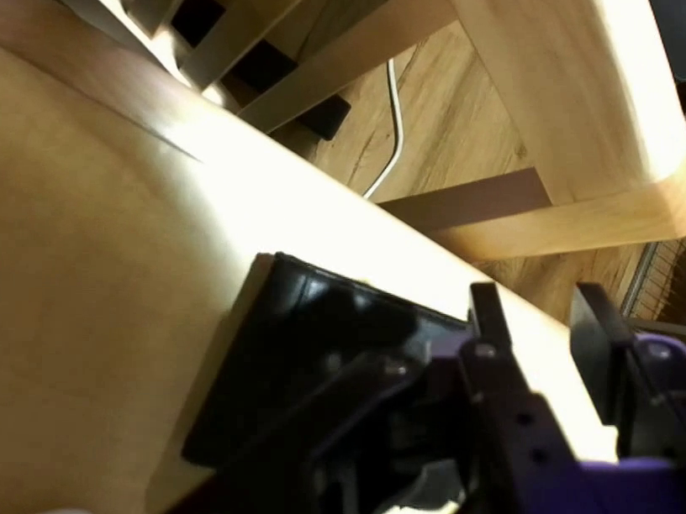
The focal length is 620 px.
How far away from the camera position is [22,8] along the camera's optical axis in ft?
0.718

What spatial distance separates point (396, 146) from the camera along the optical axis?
3.895 ft

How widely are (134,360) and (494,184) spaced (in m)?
0.184

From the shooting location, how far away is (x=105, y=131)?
0.755 ft

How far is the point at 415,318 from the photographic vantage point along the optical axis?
0.894 ft

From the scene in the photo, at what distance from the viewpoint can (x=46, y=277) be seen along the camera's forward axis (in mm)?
227

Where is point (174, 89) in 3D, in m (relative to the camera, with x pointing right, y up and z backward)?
(-0.061, 0.062, -0.238)

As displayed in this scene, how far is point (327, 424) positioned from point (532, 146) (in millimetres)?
176

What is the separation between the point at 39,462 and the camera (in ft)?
0.755

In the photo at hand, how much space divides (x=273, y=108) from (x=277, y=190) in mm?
161

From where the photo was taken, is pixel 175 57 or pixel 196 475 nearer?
pixel 196 475

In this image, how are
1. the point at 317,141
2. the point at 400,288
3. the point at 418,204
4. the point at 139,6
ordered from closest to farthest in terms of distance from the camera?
1. the point at 400,288
2. the point at 418,204
3. the point at 139,6
4. the point at 317,141

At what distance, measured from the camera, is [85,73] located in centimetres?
22.6

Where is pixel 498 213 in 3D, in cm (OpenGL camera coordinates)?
(7.4, 2.1, -28.7)

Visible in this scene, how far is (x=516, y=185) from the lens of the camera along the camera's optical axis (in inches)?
11.37

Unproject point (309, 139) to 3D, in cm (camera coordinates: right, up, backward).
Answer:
(-5.7, 21.0, -112.0)

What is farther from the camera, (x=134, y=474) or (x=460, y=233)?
(x=460, y=233)

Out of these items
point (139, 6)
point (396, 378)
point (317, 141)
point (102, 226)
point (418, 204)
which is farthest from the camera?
point (317, 141)

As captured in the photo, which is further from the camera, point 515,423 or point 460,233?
point 460,233

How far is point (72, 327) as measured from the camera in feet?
0.759

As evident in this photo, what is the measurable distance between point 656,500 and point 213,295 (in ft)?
0.627

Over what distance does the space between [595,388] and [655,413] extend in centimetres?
4.0

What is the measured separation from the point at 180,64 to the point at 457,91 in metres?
0.873
